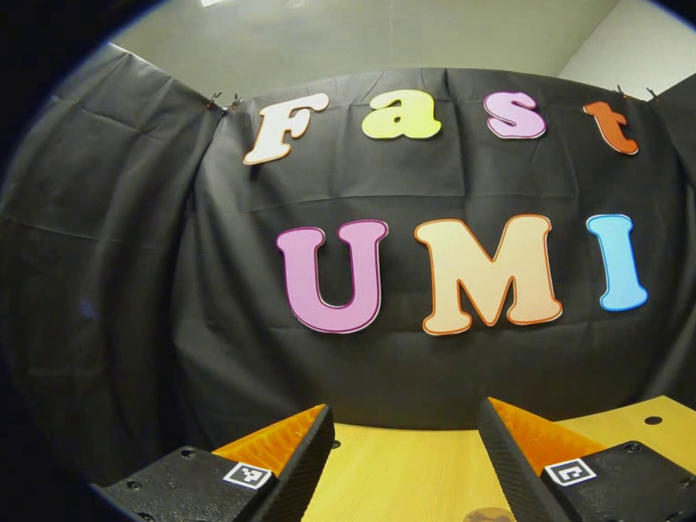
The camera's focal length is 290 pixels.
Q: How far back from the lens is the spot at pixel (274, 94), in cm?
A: 97.3
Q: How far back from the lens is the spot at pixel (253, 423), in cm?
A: 69.0
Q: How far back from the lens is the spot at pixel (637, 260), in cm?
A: 45.6
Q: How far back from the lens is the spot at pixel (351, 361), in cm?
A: 67.4
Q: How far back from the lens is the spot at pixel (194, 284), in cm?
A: 81.0
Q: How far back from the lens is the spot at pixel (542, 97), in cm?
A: 64.5
